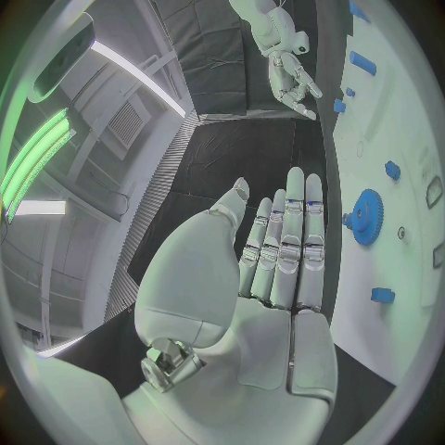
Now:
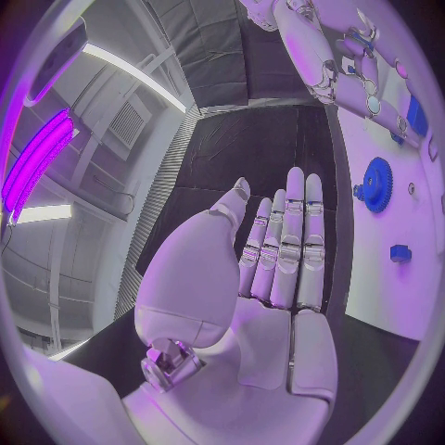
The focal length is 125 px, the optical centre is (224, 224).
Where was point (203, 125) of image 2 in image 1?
[201, 132]
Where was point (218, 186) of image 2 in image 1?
[213, 195]
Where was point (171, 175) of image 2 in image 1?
[167, 179]
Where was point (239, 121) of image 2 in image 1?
[237, 131]
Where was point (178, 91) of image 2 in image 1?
[179, 94]
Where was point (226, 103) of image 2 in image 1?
[225, 111]
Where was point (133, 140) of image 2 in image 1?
[132, 140]
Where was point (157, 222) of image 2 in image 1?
[150, 226]
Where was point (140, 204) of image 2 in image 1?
[135, 206]
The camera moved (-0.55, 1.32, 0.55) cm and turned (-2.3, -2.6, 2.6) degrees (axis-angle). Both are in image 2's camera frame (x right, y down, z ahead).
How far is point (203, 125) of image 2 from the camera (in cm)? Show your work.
Match in image 1: (201, 132)
Lens distortion: too large to triangulate
Estimated depth ≈ 119.0 cm
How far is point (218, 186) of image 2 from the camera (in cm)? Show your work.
Match in image 1: (213, 195)
Lens distortion: too large to triangulate
Estimated depth ≈ 88.1 cm
